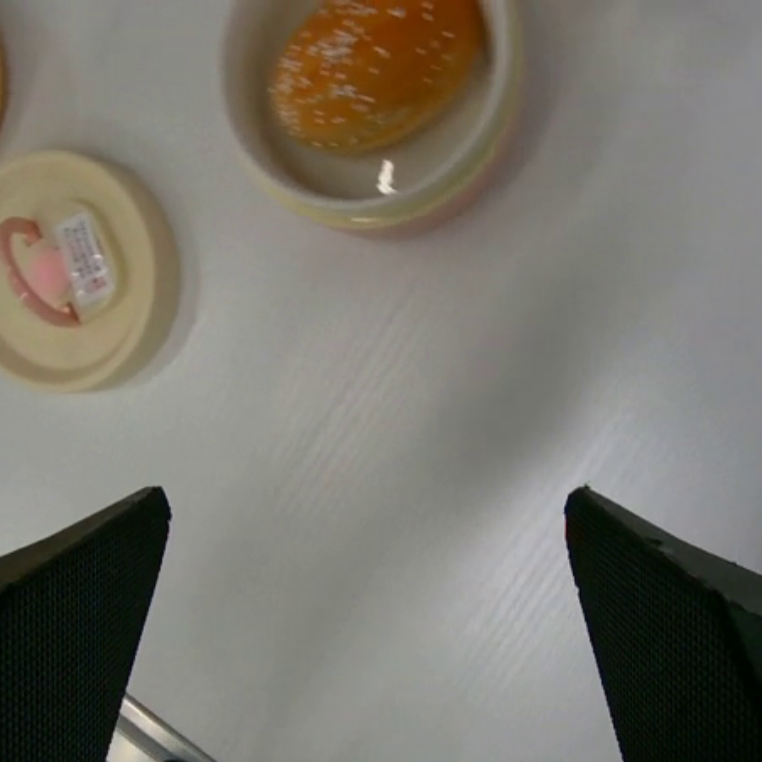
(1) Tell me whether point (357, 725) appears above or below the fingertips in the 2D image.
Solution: below
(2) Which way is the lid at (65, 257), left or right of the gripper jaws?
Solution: left
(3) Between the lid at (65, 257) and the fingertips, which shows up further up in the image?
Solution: the lid at (65, 257)
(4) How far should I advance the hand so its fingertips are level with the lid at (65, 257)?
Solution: about 17.3 centimeters
